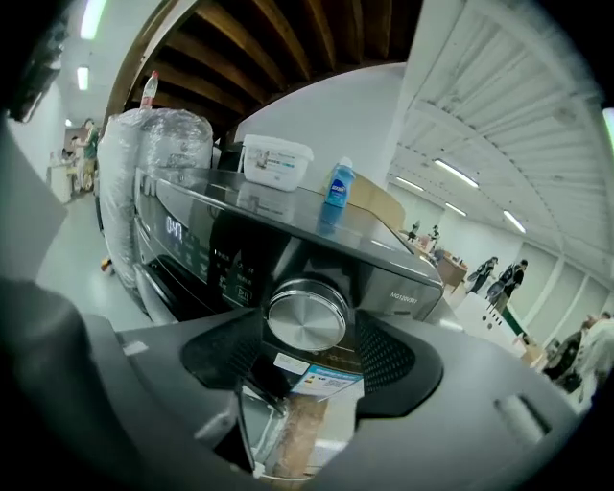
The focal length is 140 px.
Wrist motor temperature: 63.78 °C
Tell me whether the blue bottle at pixel [338, 183] is closer to the camera than the spot at [376, 163]. Answer yes or no. -> yes
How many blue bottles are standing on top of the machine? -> There is one blue bottle on top of the machine.
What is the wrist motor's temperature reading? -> 63.78 °C
Determine whether the spot at [288, 148] or the round silver dial at pixel [307, 315] is closer to the camera. -> the round silver dial at pixel [307, 315]
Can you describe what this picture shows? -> A wide-angle view shows a gripper in front of a dark appliance with a silver dial, with a white tub and a blue bottle on top and people in the bright room behind.
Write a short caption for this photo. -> A gripper reaches toward the control panel of a dark appliance in a busy indoor workspace.
